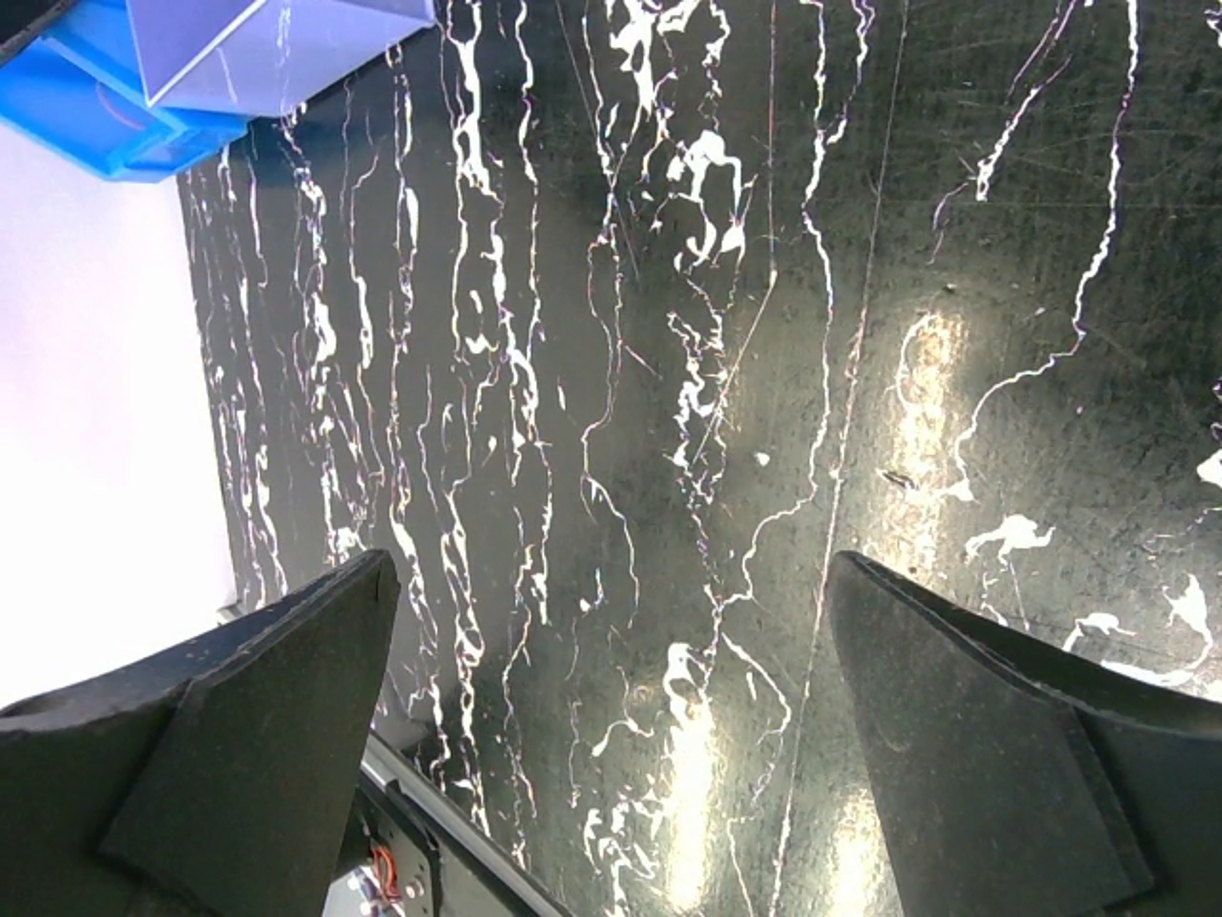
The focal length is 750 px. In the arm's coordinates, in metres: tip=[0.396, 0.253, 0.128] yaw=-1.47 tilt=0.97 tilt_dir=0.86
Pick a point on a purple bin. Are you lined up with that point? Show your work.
Purple bin: pixel (214, 56)
Going straight down, the gripper lands at: (876, 467)
Error right in the picture: about -0.283 m
Error up in the picture: about 0.157 m
Picture right, in the arm's axes = (cos(yaw), sin(yaw)) = (cos(-1.47), sin(-1.47)) = (0.101, -0.995)
Picture up, in the arm's axes = (-sin(yaw), cos(yaw)) = (0.995, 0.101)
Move = error right * picture right + error up * picture up = -0.283 * (0.101, -0.995) + 0.157 * (0.995, 0.101) = (0.128, 0.297) m
New position = tip + move = (0.396, 0.253) + (0.128, 0.297) = (0.524, 0.550) m
Distance to move = sqrt(0.128^2 + 0.297^2) = 0.323 m
Lined up (within 0.02 m)? 0.323 >= 0.02, so no
